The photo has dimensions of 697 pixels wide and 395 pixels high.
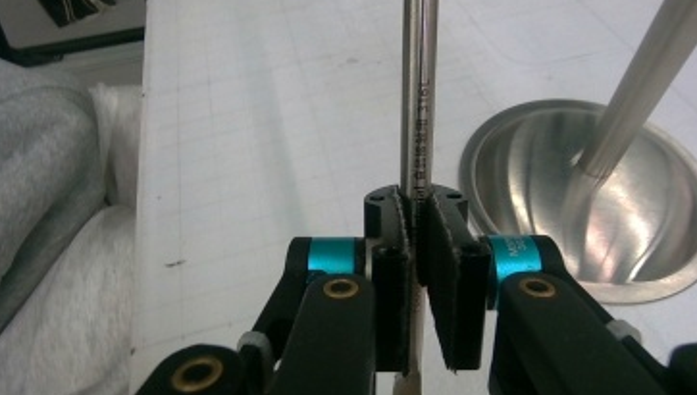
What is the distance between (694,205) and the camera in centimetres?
22.2

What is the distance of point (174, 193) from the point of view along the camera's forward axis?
270mm

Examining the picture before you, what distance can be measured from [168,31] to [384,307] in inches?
15.02

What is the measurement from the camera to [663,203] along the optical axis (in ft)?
0.723

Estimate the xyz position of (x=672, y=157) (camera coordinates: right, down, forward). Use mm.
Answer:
(195, -24, 241)

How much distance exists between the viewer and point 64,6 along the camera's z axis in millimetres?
1655

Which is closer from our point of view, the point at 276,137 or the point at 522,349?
the point at 522,349

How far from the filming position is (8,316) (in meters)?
0.290

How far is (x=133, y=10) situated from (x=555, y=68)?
5.995ft

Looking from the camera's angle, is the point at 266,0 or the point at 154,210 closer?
the point at 154,210

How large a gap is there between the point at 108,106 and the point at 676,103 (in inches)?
19.70

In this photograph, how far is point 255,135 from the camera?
0.293 meters

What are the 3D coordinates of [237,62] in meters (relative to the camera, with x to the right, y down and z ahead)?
(-0.089, -0.109, 0.344)

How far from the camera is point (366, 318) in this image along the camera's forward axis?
6.3 centimetres

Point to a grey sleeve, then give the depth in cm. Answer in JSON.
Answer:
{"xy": [27, 168], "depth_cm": 29.9}

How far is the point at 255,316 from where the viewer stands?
21.6 centimetres

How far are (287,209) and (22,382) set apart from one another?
22.2 centimetres

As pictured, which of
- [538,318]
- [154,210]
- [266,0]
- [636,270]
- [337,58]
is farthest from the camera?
[266,0]
